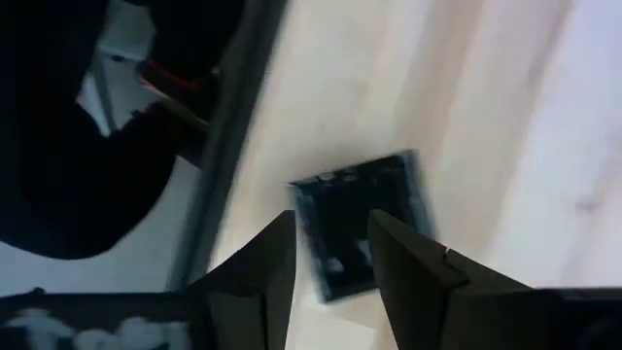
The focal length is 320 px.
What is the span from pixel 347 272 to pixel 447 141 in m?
0.085

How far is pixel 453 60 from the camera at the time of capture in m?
0.162

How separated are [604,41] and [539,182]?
7.8 cm

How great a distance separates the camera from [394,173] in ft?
0.513

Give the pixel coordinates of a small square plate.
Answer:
[362, 220]

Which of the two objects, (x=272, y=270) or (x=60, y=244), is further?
(x=60, y=244)

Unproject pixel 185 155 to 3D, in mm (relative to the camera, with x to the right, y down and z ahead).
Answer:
(-65, -11, 167)

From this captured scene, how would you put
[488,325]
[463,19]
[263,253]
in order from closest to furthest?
[488,325], [263,253], [463,19]

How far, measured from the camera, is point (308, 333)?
169 millimetres

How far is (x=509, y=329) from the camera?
0.143 ft

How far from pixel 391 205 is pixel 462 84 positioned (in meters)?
0.073

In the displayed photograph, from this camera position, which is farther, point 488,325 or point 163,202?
point 163,202

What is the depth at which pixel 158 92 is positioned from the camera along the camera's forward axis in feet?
0.544

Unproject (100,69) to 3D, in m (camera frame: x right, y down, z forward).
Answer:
(-0.110, -0.056, 0.166)

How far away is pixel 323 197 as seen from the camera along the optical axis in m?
0.158

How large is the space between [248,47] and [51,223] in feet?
0.470

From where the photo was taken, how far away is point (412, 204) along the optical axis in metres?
0.157

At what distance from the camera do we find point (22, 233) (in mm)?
172
